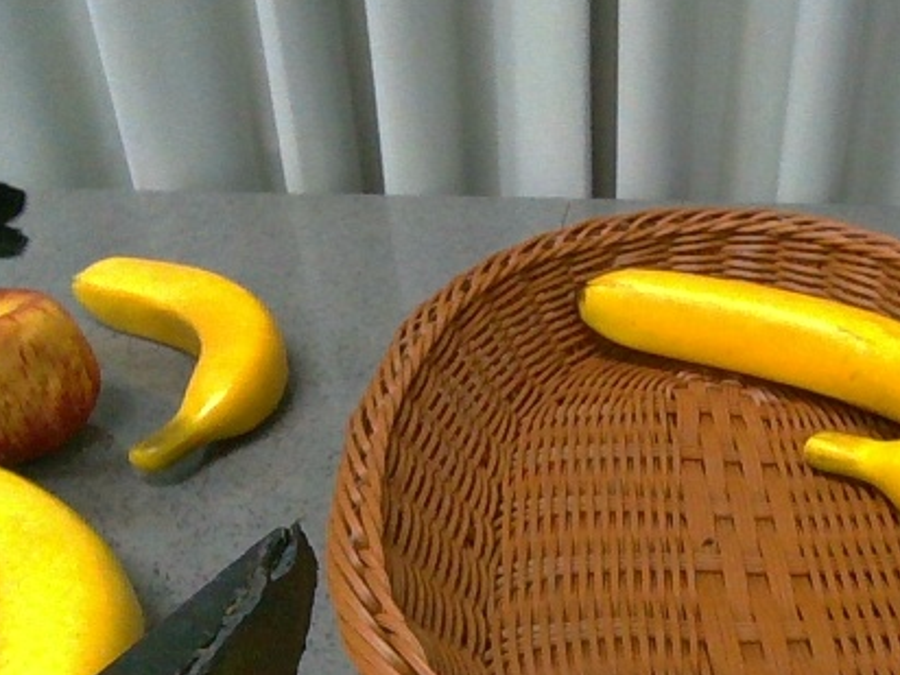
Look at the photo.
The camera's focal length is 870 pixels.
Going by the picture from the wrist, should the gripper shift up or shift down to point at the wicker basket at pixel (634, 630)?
Down from the camera's view.

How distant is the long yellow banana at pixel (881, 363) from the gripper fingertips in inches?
Around 10.3 inches, I'd say.

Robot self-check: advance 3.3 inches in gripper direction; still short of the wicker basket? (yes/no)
Yes.

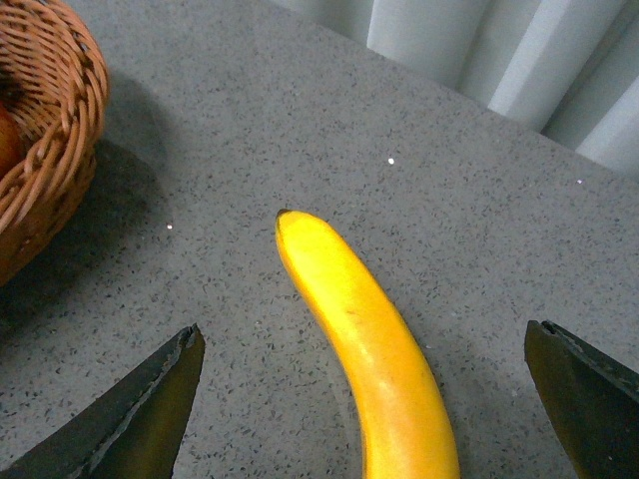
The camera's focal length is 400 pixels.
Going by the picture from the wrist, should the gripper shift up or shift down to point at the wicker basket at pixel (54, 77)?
Up from the camera's view.

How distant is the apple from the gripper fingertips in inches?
Around 8.4 inches, I'd say.

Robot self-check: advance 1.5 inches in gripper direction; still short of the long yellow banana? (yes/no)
No.

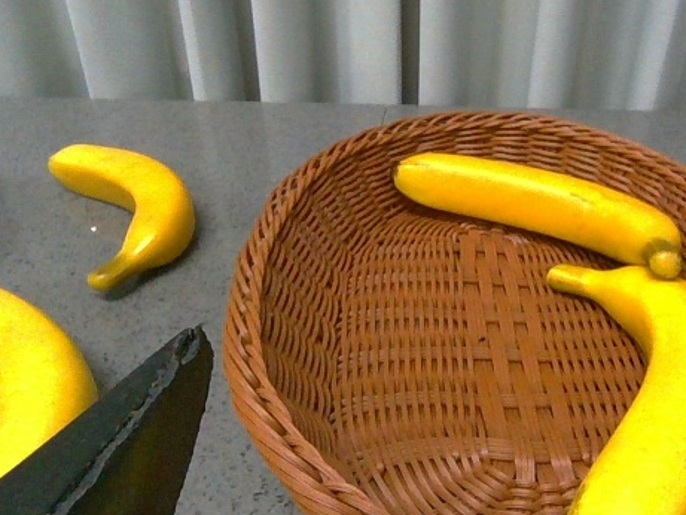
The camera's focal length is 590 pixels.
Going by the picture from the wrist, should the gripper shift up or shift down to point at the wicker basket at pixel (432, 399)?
Down from the camera's view.

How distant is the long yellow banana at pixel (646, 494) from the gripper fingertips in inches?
Around 5.3 inches, I'd say.

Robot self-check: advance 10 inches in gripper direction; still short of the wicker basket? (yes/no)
No.

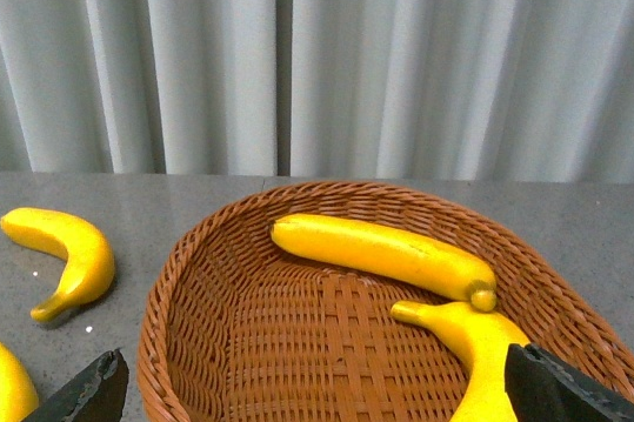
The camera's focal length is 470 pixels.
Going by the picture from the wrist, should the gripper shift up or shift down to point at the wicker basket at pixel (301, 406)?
Down from the camera's view.

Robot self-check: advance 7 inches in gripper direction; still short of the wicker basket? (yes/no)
No.

